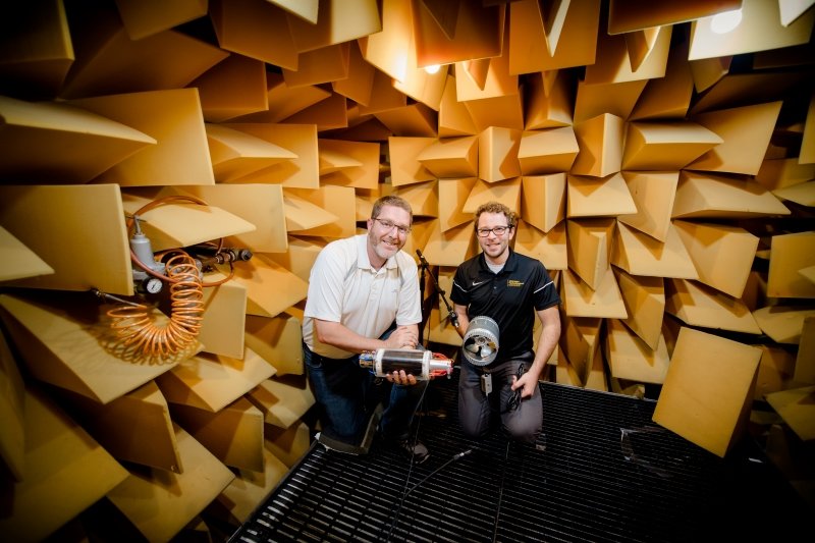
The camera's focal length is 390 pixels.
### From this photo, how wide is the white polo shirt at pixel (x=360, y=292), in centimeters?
55.7 centimeters

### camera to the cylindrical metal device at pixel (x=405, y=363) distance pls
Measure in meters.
1.513 meters

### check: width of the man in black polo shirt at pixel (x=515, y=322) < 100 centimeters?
yep

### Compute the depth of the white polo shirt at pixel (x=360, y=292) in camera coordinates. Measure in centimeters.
181.8 centimeters

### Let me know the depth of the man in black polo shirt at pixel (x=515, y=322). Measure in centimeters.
193.5 centimeters

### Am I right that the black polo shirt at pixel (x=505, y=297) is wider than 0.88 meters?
nope

